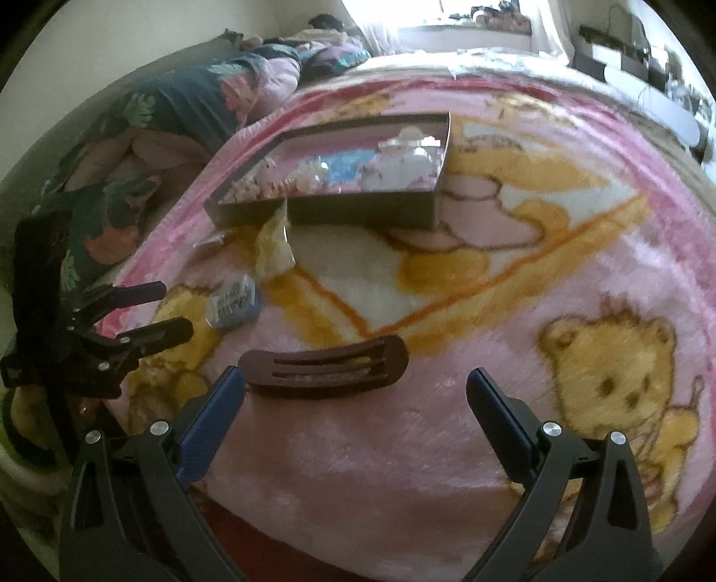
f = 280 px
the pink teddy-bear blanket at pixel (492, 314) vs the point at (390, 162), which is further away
The point at (390, 162).
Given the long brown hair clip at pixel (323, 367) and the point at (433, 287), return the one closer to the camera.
The long brown hair clip at pixel (323, 367).
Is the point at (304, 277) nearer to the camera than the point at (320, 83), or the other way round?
The point at (304, 277).
